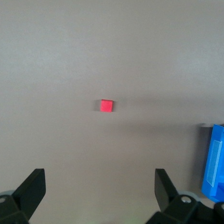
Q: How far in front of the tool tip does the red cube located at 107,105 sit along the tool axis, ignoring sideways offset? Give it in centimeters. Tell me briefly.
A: About 42.7 centimeters, forward only.
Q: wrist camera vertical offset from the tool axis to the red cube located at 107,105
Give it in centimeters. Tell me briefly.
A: 4.0 centimeters up relative to the gripper axis.
